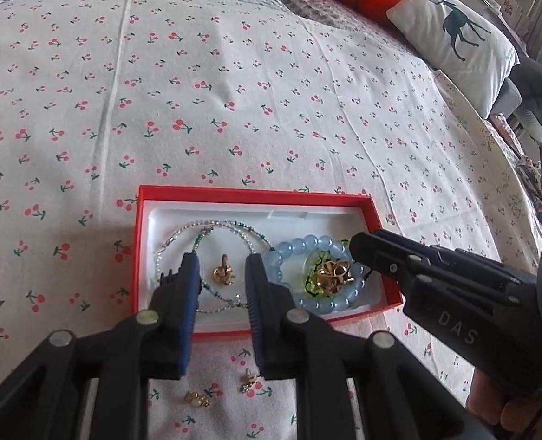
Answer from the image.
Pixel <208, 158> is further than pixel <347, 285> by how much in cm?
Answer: Estimated 5.2 cm.
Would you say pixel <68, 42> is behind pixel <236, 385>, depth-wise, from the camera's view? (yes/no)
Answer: yes
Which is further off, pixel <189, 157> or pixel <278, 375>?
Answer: Pixel <189, 157> is more distant.
